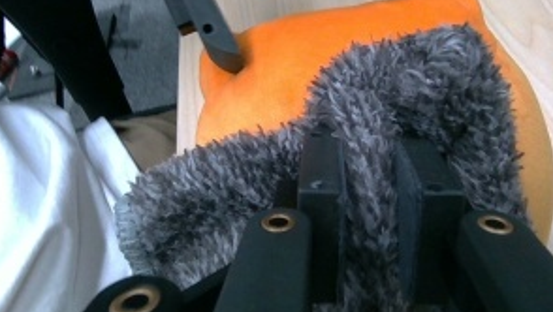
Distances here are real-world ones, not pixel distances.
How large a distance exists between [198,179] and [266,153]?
0.017 metres

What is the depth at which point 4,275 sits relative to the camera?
0.264 meters

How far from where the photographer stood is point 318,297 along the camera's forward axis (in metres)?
0.077

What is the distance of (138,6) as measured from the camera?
1480 millimetres

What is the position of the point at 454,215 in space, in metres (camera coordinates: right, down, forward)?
(0.032, 0.011, 0.070)

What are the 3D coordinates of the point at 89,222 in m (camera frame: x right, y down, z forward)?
(-0.132, 0.047, 0.311)

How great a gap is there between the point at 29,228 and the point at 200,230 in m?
0.236

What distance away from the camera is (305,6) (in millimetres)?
308

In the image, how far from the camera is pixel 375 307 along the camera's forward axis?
0.276 ft

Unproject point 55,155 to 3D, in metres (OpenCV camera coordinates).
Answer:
(-0.165, -0.002, 0.326)

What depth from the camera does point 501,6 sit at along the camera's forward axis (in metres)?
0.267

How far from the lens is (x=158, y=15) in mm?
1427

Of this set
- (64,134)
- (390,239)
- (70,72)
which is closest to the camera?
(390,239)

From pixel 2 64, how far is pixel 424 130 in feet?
5.108

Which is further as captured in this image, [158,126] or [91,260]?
[158,126]

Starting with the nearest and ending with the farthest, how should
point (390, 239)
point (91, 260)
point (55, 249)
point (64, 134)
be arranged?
point (390, 239) < point (55, 249) < point (91, 260) < point (64, 134)

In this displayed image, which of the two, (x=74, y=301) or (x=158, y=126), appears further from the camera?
(x=158, y=126)

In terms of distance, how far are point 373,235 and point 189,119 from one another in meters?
0.210

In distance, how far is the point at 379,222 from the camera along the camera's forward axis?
84mm

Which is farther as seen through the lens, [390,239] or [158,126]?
[158,126]

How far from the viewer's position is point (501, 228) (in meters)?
0.067

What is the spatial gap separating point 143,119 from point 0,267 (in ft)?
0.585

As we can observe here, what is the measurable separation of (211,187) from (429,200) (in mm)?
49
